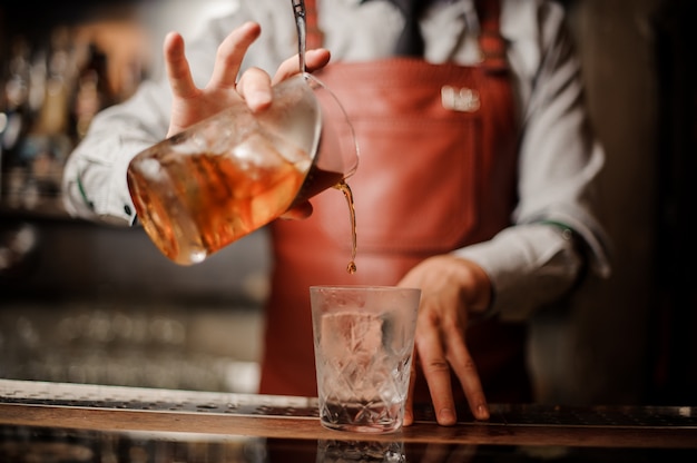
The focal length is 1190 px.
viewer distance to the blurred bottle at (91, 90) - 1.72 metres
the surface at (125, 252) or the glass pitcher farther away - the surface at (125, 252)
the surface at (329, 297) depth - 0.84 metres
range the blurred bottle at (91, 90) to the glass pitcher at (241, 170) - 0.99 metres
